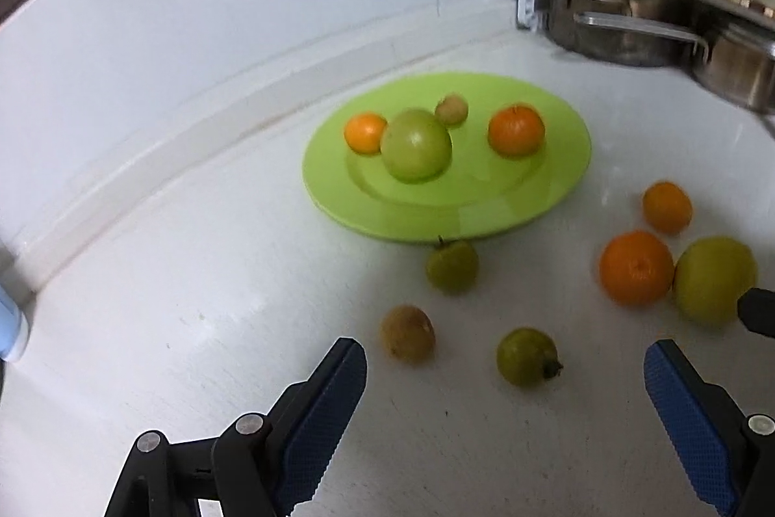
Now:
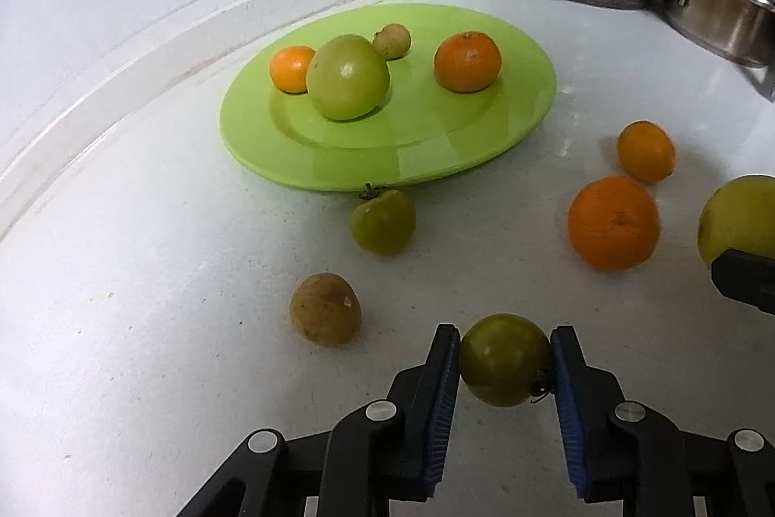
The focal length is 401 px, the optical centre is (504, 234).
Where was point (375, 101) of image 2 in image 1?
[439, 165]
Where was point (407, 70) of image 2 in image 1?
[464, 136]
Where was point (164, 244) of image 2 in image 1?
[254, 277]
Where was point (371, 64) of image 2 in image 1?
[435, 133]
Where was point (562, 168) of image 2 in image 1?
[598, 222]
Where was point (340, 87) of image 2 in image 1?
[409, 153]
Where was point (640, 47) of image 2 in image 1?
[668, 106]
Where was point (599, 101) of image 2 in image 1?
[630, 161]
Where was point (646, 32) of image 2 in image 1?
[674, 90]
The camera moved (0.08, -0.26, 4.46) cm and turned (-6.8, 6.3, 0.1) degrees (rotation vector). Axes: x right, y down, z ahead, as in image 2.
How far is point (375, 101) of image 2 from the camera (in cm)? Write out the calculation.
Match in image 1: (439, 165)
Lens distortion: too large to triangulate
Depth: about 21.2 cm
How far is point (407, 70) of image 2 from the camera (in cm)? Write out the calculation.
Match in image 1: (464, 136)
Lens distortion: too large to triangulate
Depth: about 25.9 cm
